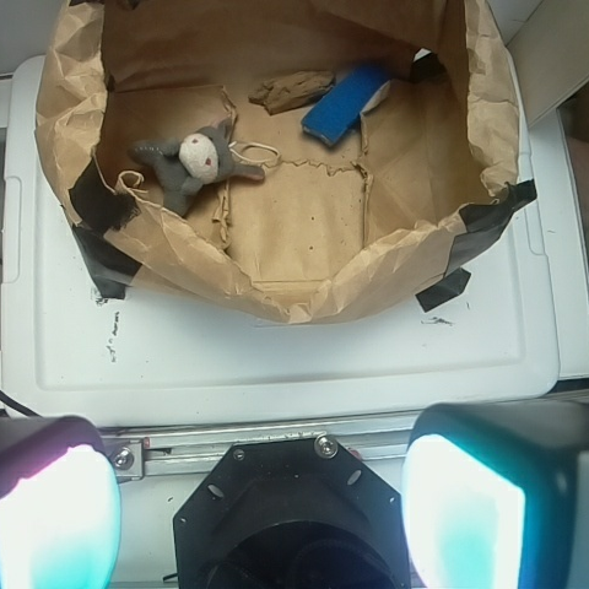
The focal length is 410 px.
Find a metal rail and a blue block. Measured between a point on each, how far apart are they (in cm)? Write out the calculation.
Metal rail: at (226, 441), depth ≈ 28.0 cm
Blue block: at (346, 102), depth ≈ 28.3 cm
Gap in the image plane ≈ 25.4 cm
Depth gap = 28.3 - 28.0 = 0.3 cm
Straight-line distance = √(gap in the image plane² + depth gap²) = √(25.4² + 0.3²) = 25.4 cm
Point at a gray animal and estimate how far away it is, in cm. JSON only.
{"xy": [193, 162], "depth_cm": 25.9}
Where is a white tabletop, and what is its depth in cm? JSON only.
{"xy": [275, 357], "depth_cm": 28.8}
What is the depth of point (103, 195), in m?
0.175
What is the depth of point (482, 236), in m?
0.185
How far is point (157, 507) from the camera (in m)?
0.278
